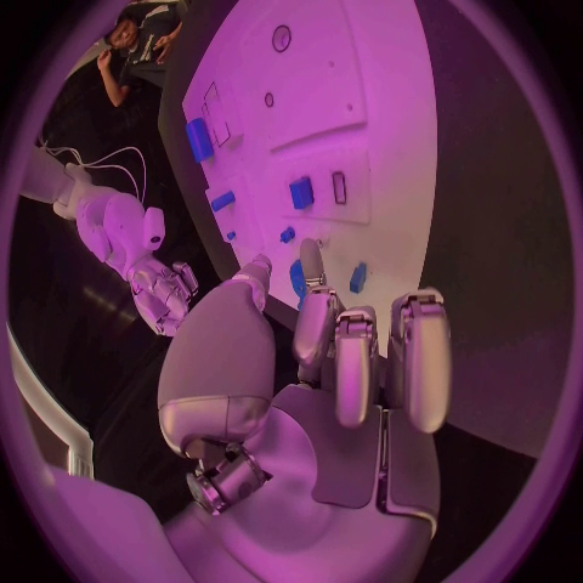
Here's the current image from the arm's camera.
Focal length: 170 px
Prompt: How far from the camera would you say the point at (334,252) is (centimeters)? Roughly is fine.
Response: 19 cm.

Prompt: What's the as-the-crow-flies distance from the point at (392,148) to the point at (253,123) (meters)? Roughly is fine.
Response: 0.15 m.

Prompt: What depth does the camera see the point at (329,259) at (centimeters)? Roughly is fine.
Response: 20 cm.

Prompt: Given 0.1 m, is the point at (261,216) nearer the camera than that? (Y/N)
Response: N.

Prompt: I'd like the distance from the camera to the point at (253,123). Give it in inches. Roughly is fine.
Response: 6 in.

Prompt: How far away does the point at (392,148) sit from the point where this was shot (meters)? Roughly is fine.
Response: 0.09 m.

